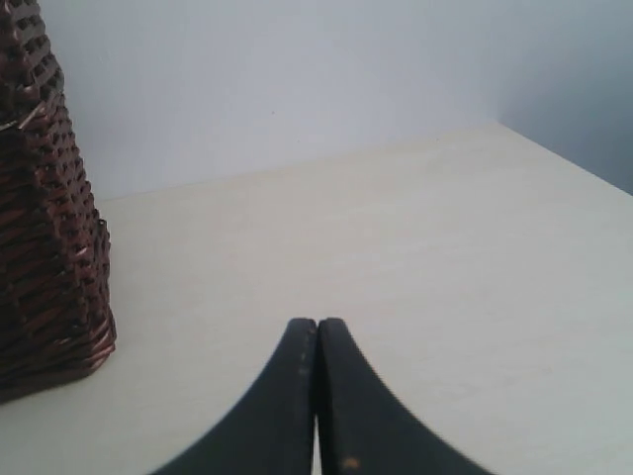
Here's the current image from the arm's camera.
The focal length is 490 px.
- lateral correction for the basket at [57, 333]: left
- the basket distance to camera (millimeters): 350
